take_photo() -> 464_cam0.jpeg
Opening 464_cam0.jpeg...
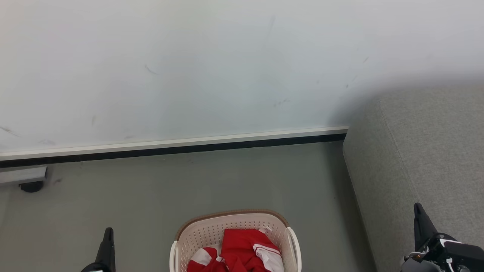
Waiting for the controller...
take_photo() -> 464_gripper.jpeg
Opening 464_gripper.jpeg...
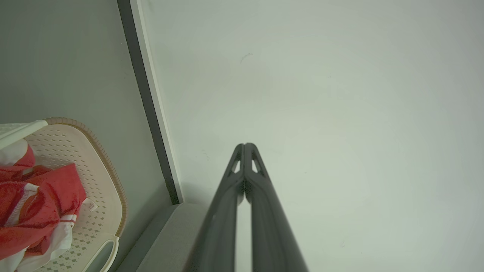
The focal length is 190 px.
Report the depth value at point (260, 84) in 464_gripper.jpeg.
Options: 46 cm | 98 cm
46 cm
